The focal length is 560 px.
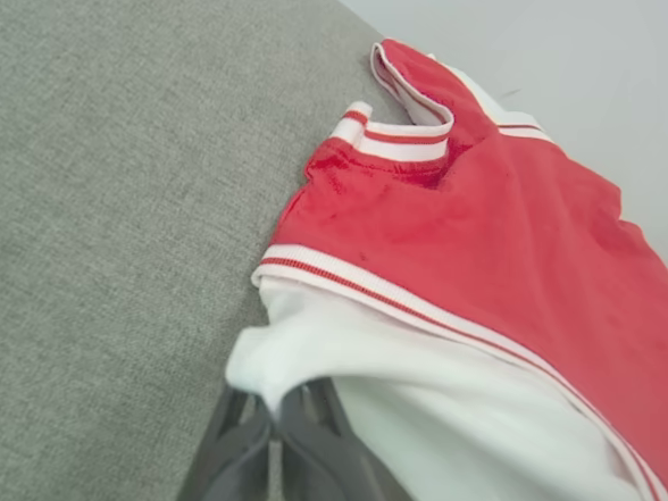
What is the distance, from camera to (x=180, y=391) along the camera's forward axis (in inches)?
5.69

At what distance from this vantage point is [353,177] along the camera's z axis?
0.23m

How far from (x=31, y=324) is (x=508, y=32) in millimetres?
629

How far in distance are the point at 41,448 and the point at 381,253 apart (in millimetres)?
135

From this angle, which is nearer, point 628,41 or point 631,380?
point 631,380

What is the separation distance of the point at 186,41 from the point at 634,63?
577 mm

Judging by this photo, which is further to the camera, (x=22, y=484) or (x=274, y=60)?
(x=274, y=60)

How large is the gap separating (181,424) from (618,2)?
656mm

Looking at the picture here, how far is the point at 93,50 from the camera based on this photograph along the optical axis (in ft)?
0.65

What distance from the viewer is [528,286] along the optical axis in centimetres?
23.9

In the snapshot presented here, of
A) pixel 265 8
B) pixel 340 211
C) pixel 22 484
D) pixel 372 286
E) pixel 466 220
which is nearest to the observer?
pixel 22 484

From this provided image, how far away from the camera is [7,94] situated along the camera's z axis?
16.4 cm

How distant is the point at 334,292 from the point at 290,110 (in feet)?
0.36

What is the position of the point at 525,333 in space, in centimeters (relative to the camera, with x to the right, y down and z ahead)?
(7.5, 3.3, 22.2)

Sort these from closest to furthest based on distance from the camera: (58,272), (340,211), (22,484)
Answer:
(22,484) < (58,272) < (340,211)

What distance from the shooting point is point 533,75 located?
0.67 metres

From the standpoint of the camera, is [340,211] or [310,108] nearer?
[340,211]

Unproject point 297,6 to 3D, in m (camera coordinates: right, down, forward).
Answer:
(-0.023, -0.142, 0.346)

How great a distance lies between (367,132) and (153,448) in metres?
0.17

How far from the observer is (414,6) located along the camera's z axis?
0.64 m

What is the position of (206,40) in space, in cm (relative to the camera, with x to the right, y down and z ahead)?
(-5.6, -9.0, 24.9)

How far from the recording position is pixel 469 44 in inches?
25.75

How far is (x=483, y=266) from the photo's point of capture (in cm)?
23.5
